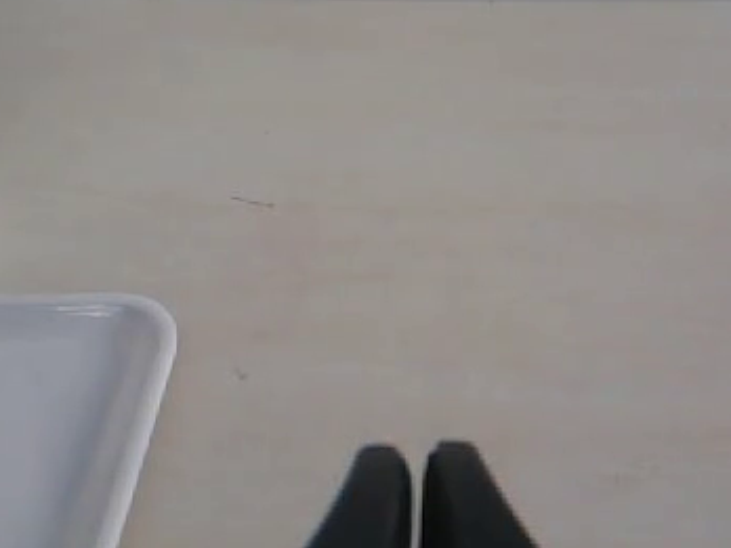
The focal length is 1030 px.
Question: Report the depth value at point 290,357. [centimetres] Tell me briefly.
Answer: Approximately 39.5 centimetres.

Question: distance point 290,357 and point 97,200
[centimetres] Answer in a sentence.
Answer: I'd say 14.9 centimetres.

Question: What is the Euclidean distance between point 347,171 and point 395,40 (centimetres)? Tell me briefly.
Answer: Looks like 14.7 centimetres.

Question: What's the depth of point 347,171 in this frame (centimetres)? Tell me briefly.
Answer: Close to 49.8 centimetres.

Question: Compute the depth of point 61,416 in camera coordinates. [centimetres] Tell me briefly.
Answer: Roughly 37.4 centimetres.

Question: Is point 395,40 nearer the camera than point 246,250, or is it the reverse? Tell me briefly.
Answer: Point 246,250, by the look of it.

